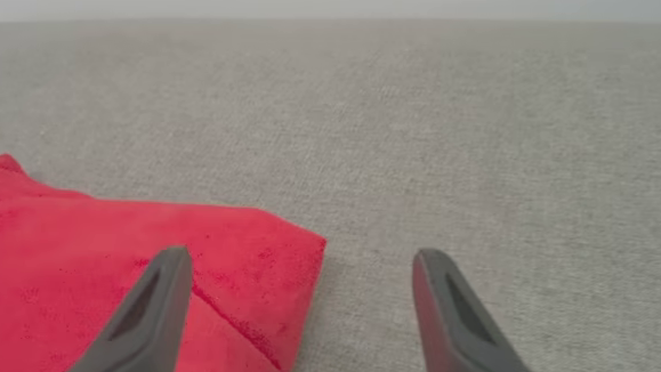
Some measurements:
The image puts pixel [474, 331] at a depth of 0.091 m.
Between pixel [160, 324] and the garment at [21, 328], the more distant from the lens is the garment at [21, 328].
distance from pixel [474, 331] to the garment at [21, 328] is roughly 0.159 m
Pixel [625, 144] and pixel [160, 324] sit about 0.243 m from each other.
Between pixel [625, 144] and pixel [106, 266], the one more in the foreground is pixel [106, 266].
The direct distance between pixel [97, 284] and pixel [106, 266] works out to 0.007 m.
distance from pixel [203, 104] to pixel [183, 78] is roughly 0.044 m
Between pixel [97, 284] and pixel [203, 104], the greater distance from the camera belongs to pixel [203, 104].
